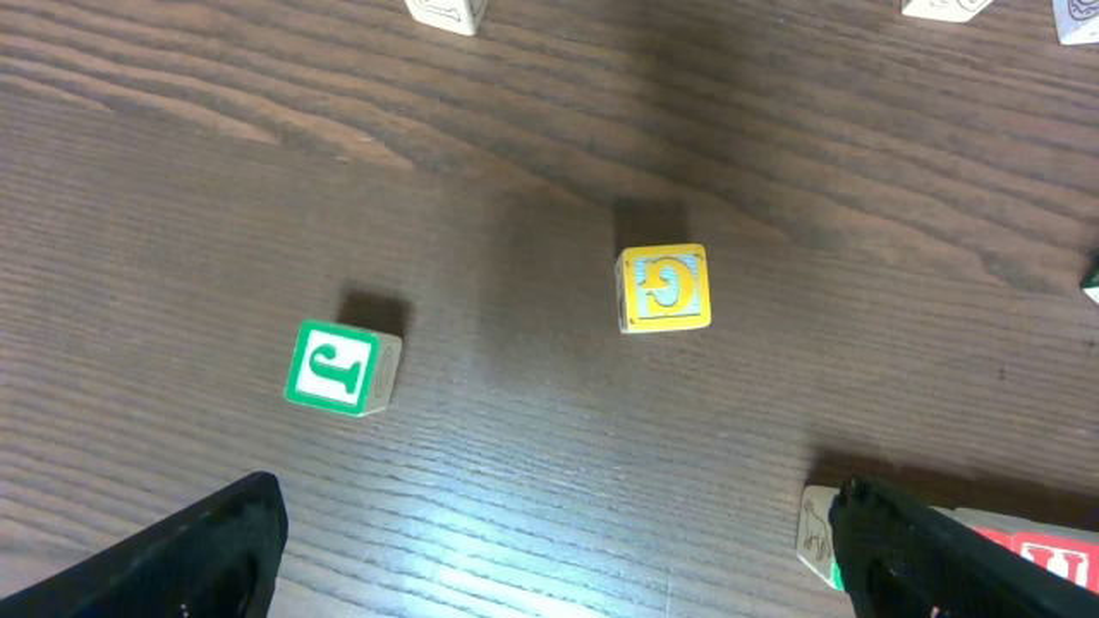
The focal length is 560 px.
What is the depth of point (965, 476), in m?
0.224
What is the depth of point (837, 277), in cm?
23.1
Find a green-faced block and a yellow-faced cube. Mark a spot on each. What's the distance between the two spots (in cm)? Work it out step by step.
Green-faced block: pixel (340, 376), depth ≈ 20.1 cm
Yellow-faced cube: pixel (661, 277), depth ≈ 20.2 cm
Gap in the image plane ≈ 12.1 cm
Depth gap = 20.2 − 20.1 = 0.1 cm
Distance = √(gap in the image plane² + depth gap²) = √(12.1² + 0.1²) = 12.1 cm
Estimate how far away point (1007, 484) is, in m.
0.223
